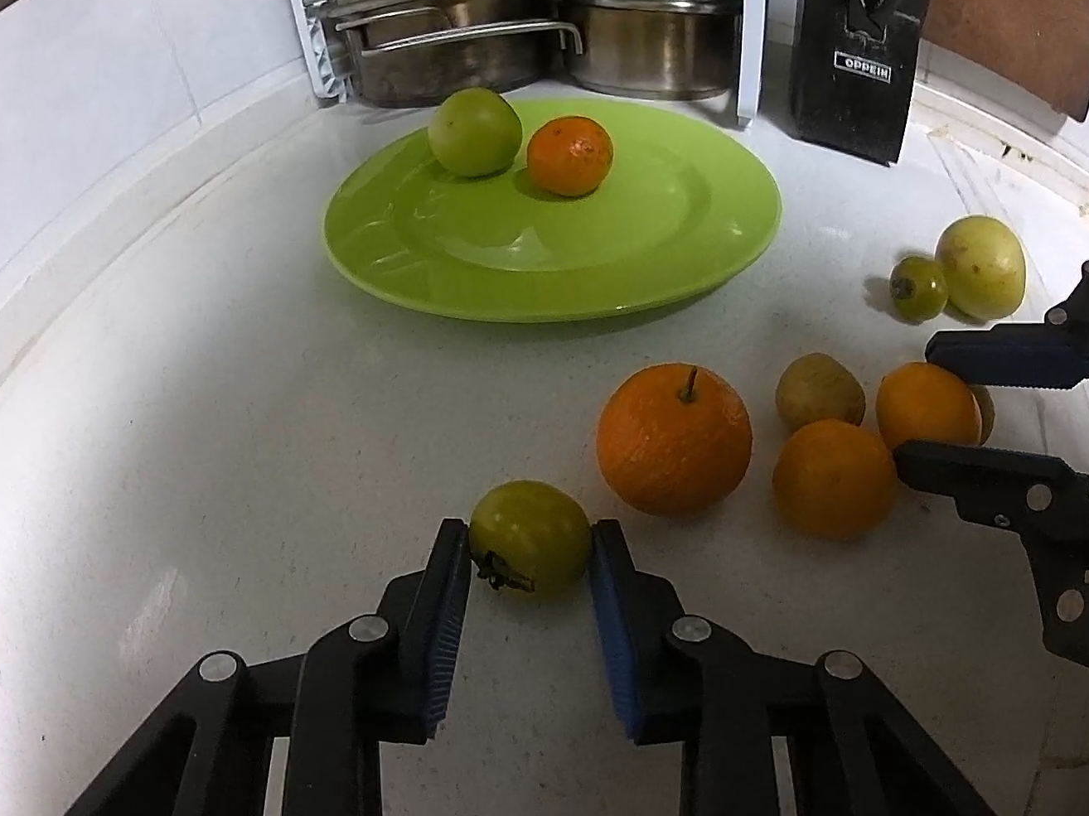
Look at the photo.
Q: the green plate at <684, 210> vs the orange at <675, 430>, which is further away
(1) the green plate (2) the orange
A: 1
Q: Measure the width of the green tomato at <527, 531> from the image.
(1) 17 mm (2) 46 mm (3) 28 mm (4) 77 mm
A: 3
Q: I'm about to grab the orange at <675, 430>. How wide is it?
(1) 40 mm (2) 24 mm
A: 1
